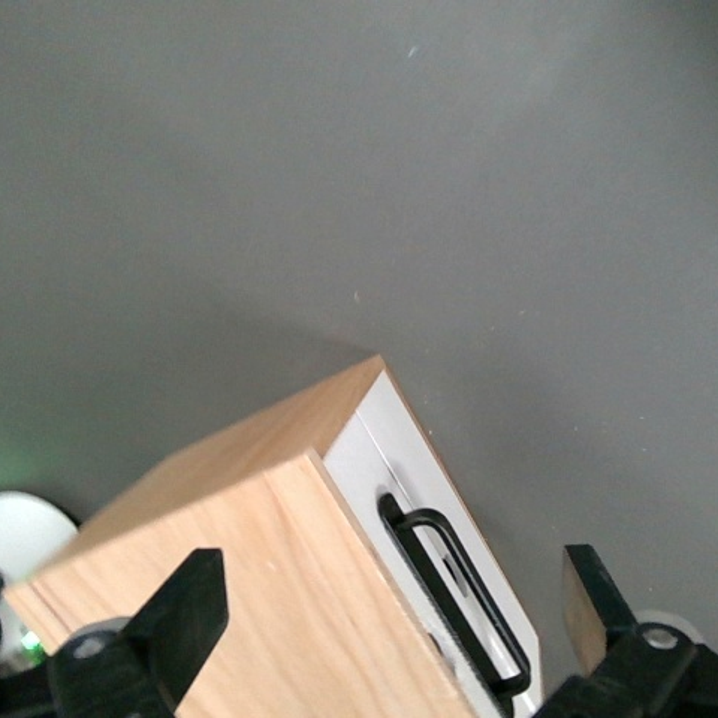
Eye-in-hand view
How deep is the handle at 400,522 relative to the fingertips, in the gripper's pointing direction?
9.0 in
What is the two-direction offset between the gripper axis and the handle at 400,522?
left: 0.5 in / down: 2.6 in
